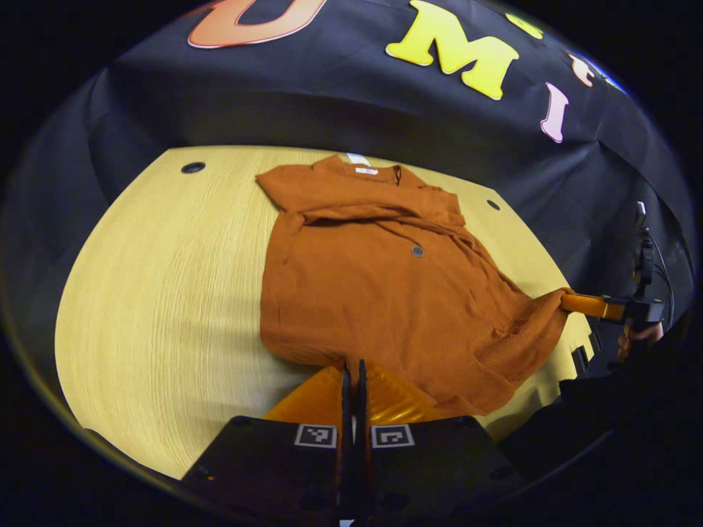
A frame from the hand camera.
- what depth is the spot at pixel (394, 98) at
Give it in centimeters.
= 42
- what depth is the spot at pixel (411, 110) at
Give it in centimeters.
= 45
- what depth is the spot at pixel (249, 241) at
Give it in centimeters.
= 28
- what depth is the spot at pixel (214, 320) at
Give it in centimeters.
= 20
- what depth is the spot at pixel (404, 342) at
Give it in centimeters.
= 23
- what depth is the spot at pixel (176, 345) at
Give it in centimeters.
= 17
